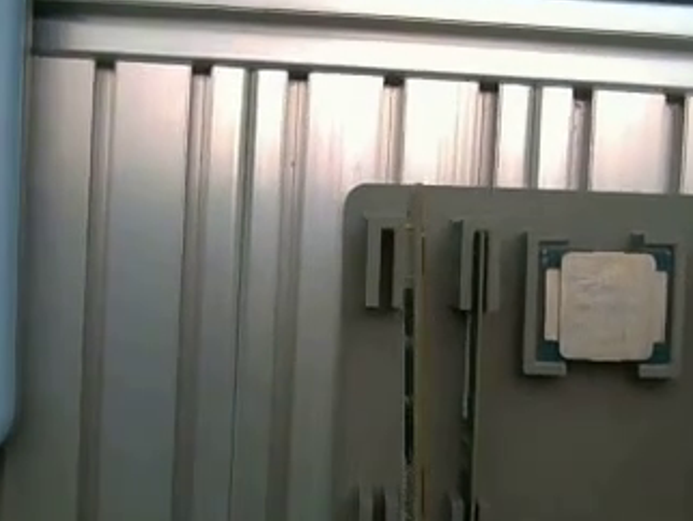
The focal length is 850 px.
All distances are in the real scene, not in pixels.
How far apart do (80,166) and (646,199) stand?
234 millimetres

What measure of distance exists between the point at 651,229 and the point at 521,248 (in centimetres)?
5.5

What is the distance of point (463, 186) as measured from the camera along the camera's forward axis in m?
0.354

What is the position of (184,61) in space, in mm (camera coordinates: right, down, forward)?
(-67, -82, 357)

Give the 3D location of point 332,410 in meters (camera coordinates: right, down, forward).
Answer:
(-0.006, 0.062, 0.350)

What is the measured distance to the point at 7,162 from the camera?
320mm

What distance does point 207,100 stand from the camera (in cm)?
35.9

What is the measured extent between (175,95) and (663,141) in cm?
20.5

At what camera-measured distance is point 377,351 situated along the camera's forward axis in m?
0.347

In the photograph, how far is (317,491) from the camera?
349 millimetres

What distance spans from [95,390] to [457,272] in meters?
0.157

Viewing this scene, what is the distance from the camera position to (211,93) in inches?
13.95

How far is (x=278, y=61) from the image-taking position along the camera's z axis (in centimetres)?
35.5

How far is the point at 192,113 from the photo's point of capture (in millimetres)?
360

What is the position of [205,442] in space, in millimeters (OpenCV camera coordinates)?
(-58, 76, 350)

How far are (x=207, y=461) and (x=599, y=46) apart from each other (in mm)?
240

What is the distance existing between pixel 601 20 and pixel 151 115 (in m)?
0.192

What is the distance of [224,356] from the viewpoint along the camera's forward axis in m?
0.352
